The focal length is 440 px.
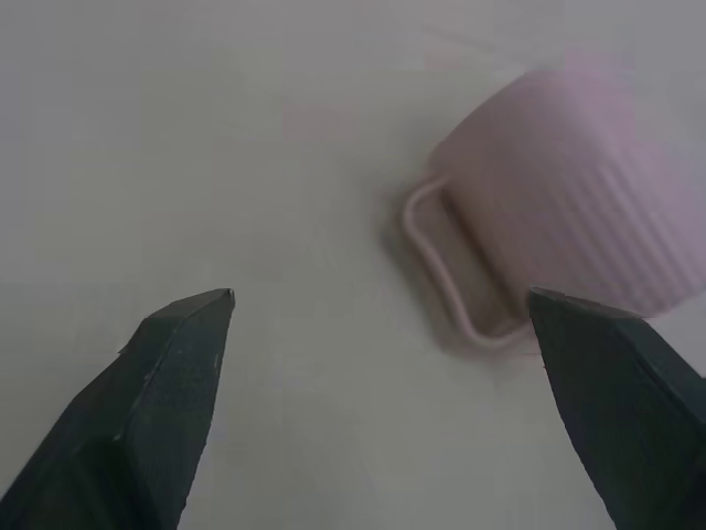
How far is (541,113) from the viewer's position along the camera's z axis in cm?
15.4

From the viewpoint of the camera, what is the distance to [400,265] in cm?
18.1

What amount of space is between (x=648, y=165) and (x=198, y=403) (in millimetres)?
152

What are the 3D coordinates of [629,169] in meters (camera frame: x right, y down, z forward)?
(0.091, -0.032, 0.142)

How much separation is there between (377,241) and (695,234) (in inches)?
4.30

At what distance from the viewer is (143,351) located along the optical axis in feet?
0.214

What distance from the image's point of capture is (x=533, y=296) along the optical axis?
9.6 centimetres

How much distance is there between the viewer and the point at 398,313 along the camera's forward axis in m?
0.173

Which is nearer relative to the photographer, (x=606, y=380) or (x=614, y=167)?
(x=606, y=380)

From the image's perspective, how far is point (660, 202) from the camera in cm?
14.0

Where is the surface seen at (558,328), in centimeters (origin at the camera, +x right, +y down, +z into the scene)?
(4.1, 1.2, 8.7)

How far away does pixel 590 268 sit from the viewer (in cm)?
14.9

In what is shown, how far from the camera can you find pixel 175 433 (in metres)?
0.068

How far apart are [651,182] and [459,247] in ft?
0.236

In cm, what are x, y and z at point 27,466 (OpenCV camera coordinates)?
(-4.1, 2.5, 5.4)

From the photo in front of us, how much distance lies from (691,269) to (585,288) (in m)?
0.031

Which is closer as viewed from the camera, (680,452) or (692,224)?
(680,452)

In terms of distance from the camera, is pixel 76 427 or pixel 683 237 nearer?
pixel 76 427

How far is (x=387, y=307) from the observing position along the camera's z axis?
0.173 m
